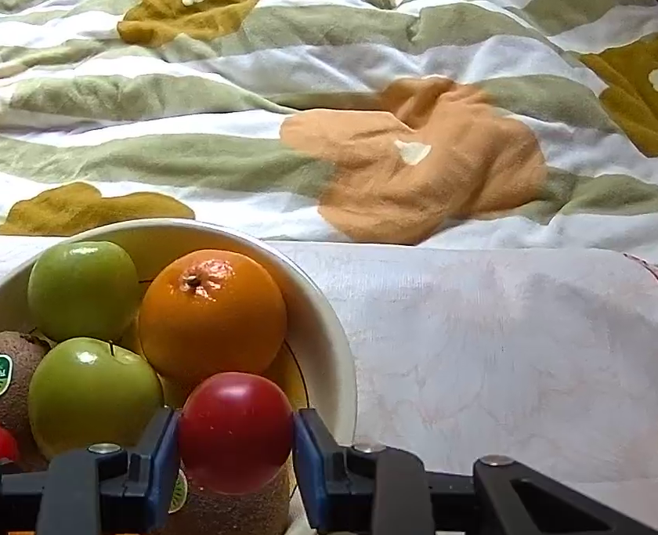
How far is it from the rumpled striped duvet at (223, 77) over to the spot at (327, 170), in metres? Answer in a sentence. -> The real-world distance between the rumpled striped duvet at (223, 77) and the spot at (327, 170) is approximately 0.260 metres.
What distance is the spot at (106, 132) from the camera at, in metres? Answer in a sentence. -> The spot at (106, 132) appears at a camera distance of 0.707 metres.
Identify whichever of the rumpled striped duvet at (223, 77) and the spot at (415, 272) lies farther from the camera. Answer in a sentence. -> Comparing the spot at (415, 272) and the rumpled striped duvet at (223, 77), the more distant object is the rumpled striped duvet at (223, 77).
Please determine how far apart the spot at (106, 132) and the spot at (278, 70) are. Give it in metres. Answer in a sentence. -> The estimated distance from the spot at (278, 70) to the spot at (106, 132) is 0.237 metres.
